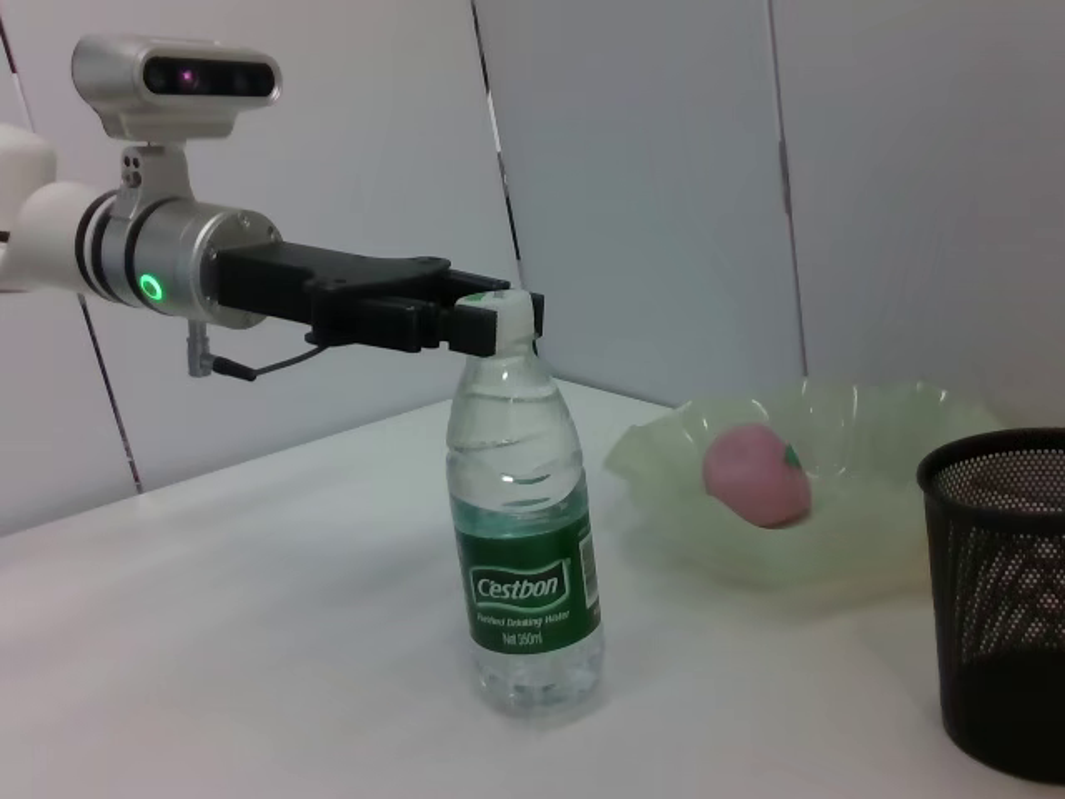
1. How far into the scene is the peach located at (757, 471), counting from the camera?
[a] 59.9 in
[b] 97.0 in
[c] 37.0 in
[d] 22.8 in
[d] 22.8 in
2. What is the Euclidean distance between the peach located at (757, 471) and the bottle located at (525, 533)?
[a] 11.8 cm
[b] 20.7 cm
[b] 20.7 cm
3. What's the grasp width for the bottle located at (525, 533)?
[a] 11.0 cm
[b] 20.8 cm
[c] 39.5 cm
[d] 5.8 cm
[d] 5.8 cm
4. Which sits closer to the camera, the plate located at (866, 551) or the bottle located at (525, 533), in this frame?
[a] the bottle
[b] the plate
[a] the bottle
